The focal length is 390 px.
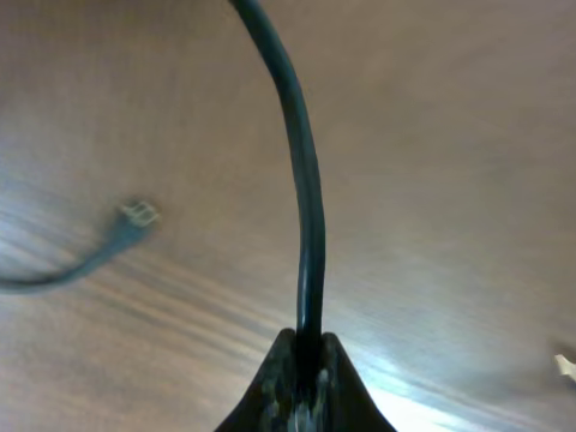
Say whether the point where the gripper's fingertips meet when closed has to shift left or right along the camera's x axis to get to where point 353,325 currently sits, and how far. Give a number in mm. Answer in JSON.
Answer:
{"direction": "right", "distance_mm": 38}

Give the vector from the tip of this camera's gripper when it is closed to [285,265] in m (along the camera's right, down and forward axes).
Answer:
(-0.007, -0.002, 0.161)

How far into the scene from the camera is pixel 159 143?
9.89 inches

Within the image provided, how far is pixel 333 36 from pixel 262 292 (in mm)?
171

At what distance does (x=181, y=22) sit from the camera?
0.246m

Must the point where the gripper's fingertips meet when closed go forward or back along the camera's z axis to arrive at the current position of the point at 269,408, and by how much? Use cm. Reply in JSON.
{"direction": "back", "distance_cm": 3.4}

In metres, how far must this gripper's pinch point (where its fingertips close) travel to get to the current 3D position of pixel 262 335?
0.173

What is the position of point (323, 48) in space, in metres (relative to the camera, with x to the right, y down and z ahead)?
(0.023, -0.107, 0.246)

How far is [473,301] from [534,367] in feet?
0.219

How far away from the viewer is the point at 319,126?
250 millimetres

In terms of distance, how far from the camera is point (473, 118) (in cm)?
24.9

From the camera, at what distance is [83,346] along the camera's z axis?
26.1 centimetres

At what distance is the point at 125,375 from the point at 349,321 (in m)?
0.152

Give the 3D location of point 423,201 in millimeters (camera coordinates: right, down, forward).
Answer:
(90, -10, 253)

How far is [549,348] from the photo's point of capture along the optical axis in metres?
0.260

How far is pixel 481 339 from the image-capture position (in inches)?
10.22

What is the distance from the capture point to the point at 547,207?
25.3 centimetres

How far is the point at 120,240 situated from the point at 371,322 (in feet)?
0.565

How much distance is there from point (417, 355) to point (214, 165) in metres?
0.186

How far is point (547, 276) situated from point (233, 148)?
23.0 centimetres

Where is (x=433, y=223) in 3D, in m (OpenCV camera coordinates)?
(0.097, 0.005, 0.254)

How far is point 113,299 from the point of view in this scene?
0.259 meters
